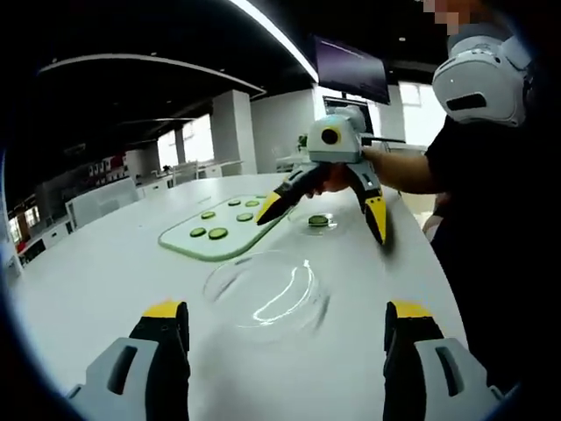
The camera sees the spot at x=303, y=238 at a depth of 0.262 meters.
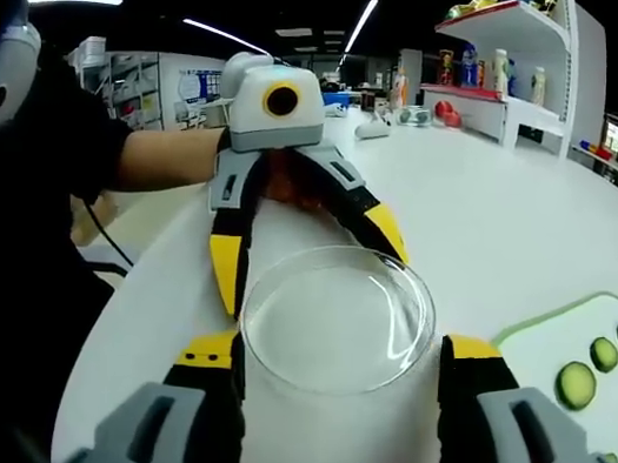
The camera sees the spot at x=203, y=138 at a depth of 0.299 meters.
